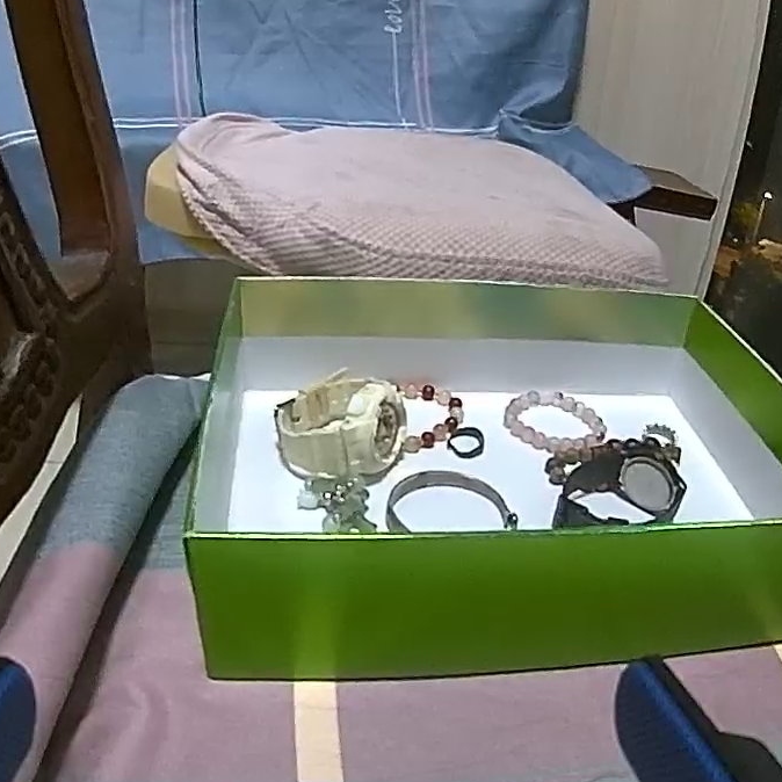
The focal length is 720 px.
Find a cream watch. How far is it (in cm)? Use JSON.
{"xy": [344, 426], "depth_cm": 32.6}
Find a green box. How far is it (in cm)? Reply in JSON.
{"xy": [530, 599], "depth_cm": 22.9}
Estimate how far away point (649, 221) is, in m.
1.113
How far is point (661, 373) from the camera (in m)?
0.404
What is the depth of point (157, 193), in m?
0.505
